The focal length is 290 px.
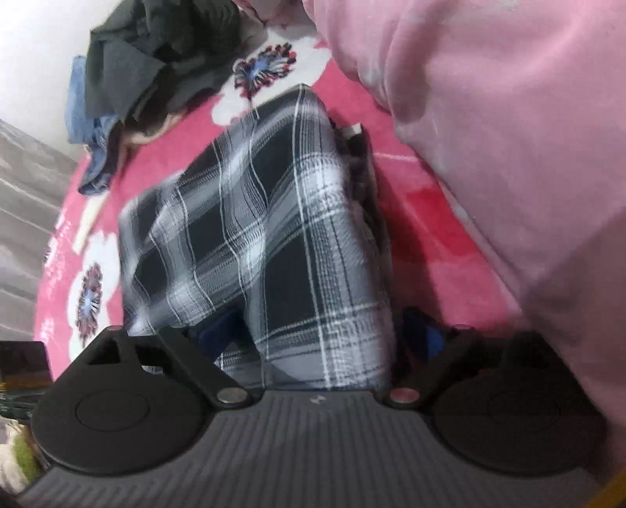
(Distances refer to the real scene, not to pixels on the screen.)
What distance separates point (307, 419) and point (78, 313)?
0.39 metres

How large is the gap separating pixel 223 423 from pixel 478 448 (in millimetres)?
50

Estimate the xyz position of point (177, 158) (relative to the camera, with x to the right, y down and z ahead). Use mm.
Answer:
(-149, -94, 273)

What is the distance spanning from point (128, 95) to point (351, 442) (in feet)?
1.49

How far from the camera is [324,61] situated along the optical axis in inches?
8.65

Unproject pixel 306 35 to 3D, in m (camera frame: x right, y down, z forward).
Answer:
(-0.013, -0.231, 0.258)

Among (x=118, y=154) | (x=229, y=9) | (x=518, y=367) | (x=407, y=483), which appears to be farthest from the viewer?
(x=118, y=154)

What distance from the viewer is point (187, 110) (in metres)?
0.32

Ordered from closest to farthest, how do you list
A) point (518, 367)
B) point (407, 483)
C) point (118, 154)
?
1. point (407, 483)
2. point (518, 367)
3. point (118, 154)

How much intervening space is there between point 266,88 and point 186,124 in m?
0.12

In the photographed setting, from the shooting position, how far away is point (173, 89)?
1.064ft

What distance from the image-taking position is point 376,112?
0.17 meters

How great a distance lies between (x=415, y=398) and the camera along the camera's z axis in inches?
2.23

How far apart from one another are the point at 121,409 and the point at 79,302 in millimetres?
374

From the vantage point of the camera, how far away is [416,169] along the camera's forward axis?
5.54 inches

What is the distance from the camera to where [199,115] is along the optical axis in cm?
29.3

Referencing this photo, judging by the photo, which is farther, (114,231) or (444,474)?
(114,231)

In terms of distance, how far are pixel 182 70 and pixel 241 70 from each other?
0.10 meters

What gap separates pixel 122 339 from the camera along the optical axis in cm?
7.3

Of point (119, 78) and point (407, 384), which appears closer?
point (407, 384)

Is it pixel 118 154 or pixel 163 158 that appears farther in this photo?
pixel 118 154

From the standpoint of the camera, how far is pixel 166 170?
0.901 feet

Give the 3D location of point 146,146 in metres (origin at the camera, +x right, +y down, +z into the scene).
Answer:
(-0.240, -0.140, 0.338)
